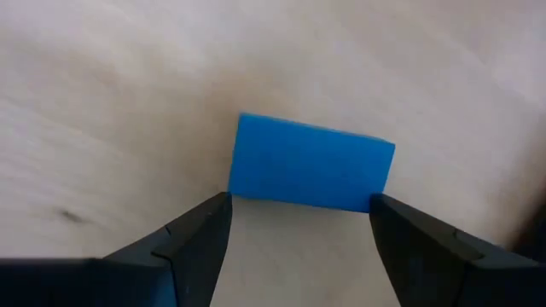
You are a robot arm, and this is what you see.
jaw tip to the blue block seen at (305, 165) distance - 0.8in
